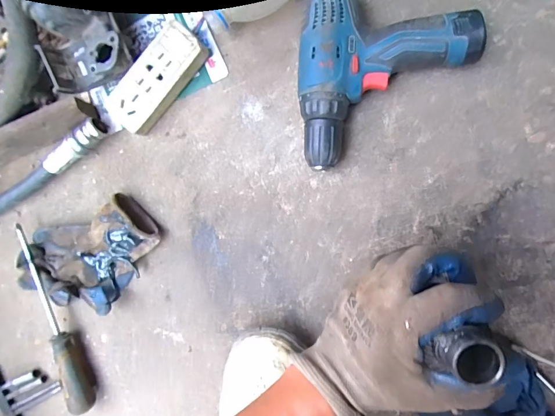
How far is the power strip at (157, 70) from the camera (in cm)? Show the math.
Edge pixels: (191, 32), (118, 124)
Actual size ≈ 13.7 cm
Size in the image = √((191 - 118)² + (124 - 32)²) = 117 px
Focal length ≈ 370 px
Distance = focal length · actual size / size in the image = 370 · 13.7 / 117 = 43.3 cm
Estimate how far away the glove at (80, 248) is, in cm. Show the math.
Edge pixels: (133, 198), (50, 299)
Actual size ≈ 16.4 cm
Size in the image = √((133 - 50)² + (299 - 198)²) = 131 px
Distance = focal length · actual size / size in the image = 370 · 16.4 / 131 = 46.3 cm
